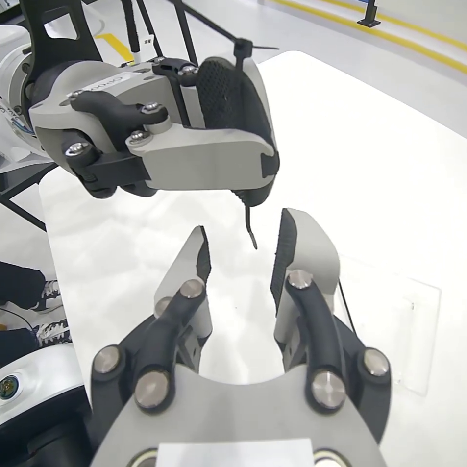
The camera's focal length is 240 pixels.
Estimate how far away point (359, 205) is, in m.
0.302
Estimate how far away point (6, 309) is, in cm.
79.5
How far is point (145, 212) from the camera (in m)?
0.337
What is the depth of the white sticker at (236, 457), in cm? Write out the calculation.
True span ≈ 3.5 cm
Edges: (157, 457), (313, 457)
Span in the image = 313 - 157 = 156 px
Depth = focal length * true span / span in the image = 240 * 3.5 / 156 = 5.4 cm
